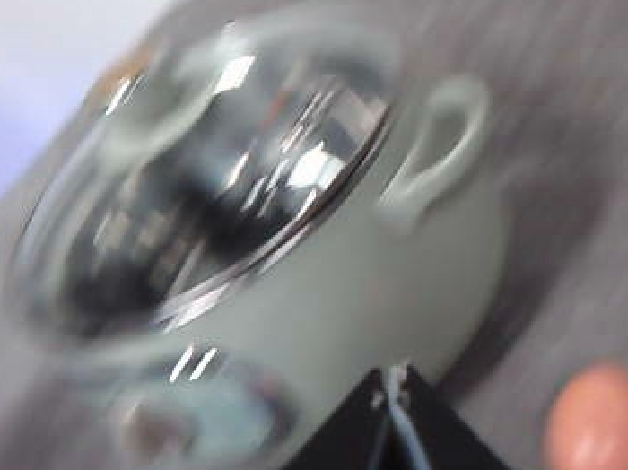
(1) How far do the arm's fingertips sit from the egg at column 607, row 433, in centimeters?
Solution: 20.6 centimeters
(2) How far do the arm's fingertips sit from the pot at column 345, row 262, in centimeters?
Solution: 20.3 centimeters
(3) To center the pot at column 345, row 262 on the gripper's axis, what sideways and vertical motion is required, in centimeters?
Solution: 1.9 centimeters left, 6.1 centimeters down
